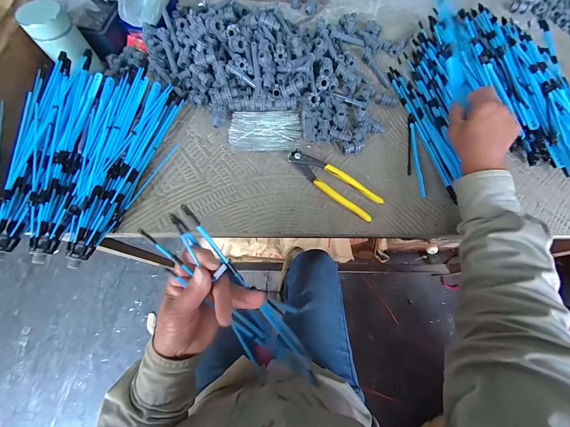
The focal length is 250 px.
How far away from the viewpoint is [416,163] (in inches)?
16.54

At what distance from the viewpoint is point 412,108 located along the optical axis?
0.46m

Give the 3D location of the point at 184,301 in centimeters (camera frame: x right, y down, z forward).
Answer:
(-9.3, 8.2, 23.0)

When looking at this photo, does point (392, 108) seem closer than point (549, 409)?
No

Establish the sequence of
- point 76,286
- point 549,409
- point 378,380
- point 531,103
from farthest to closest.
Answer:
point 76,286
point 378,380
point 531,103
point 549,409

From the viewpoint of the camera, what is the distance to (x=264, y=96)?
0.43 m

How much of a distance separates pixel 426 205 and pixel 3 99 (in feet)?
2.17

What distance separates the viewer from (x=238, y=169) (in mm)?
419

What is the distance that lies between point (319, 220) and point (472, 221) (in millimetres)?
202

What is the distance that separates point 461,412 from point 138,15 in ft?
2.34

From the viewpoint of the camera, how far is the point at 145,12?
45.4 centimetres

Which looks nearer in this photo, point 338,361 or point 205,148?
point 205,148

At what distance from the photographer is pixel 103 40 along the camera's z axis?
450 millimetres

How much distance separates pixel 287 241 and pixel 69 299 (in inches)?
36.24

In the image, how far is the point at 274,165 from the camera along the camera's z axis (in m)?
0.42

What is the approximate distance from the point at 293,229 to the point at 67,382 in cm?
116.2

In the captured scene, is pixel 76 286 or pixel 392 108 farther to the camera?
pixel 76 286

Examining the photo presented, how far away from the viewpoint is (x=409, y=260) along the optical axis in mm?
1109

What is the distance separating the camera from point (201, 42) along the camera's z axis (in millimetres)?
445

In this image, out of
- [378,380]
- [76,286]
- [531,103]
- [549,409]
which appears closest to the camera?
[549,409]

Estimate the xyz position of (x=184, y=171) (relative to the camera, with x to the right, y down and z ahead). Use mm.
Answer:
(-166, -69, 414)

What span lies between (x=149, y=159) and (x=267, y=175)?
0.637 feet

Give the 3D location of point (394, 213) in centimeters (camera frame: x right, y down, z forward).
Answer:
(17.6, 0.0, 39.8)
